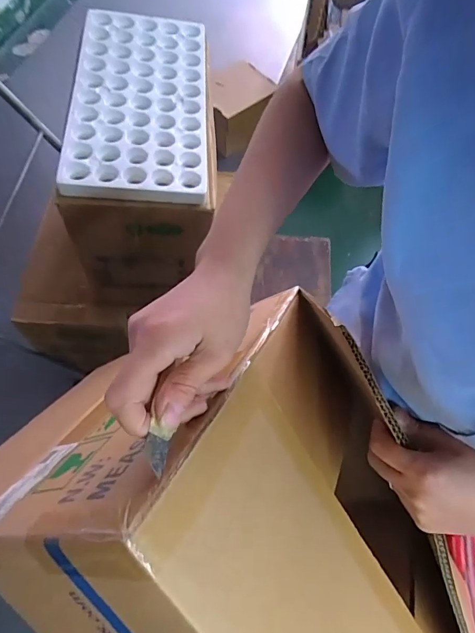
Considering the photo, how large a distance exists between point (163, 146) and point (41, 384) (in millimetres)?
1056

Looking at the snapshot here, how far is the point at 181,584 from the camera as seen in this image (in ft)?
0.672

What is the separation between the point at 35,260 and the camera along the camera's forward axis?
99.8 centimetres

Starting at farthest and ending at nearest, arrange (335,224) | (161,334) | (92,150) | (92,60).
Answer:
(335,224), (92,60), (92,150), (161,334)

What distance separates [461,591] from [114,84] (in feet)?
3.542

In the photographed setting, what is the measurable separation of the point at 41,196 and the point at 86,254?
2.841 ft

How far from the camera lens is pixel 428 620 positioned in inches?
18.44

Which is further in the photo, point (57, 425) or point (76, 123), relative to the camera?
point (76, 123)

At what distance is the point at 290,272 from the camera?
1.328m

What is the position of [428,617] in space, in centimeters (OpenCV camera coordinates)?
(22.3, 35.2, 47.0)

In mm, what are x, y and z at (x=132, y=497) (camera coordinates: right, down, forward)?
(-57, 99, 219)

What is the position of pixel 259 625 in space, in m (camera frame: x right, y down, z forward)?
(0.013, 0.180, 0.234)

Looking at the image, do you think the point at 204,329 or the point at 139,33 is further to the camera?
the point at 139,33

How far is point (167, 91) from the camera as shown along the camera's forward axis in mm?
738

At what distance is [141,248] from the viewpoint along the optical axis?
2.380 feet

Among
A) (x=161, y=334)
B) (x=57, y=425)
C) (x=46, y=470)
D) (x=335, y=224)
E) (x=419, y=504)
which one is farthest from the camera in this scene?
(x=335, y=224)

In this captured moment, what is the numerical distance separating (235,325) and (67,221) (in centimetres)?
51.5

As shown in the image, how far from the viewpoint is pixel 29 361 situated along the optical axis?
1374 mm

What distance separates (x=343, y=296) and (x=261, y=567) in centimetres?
31.3

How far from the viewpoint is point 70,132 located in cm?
66.0

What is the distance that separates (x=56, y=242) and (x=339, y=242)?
3.257 ft

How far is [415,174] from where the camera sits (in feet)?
0.653

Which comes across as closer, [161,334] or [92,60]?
[161,334]
